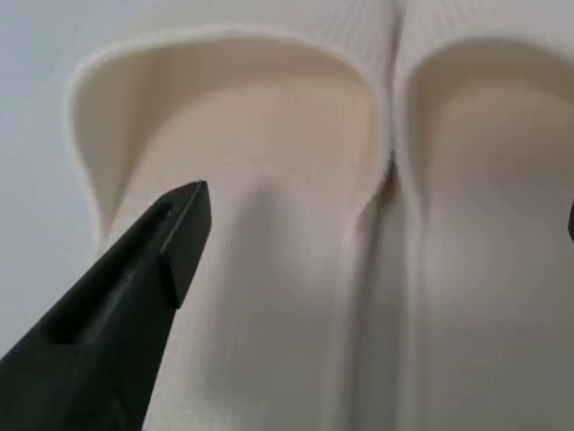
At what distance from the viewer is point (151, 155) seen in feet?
0.586

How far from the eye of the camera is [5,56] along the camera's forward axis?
0.479 meters

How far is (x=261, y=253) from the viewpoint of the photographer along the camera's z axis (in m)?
0.152

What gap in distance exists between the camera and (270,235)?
154 mm

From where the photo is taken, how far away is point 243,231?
15.6 centimetres

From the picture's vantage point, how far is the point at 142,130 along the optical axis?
0.578 feet

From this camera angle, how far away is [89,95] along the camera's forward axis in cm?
15.2

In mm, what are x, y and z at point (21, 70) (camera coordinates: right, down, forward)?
(-239, -133, 491)

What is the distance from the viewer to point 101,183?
6.51 inches

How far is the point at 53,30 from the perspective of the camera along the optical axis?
43.5 centimetres
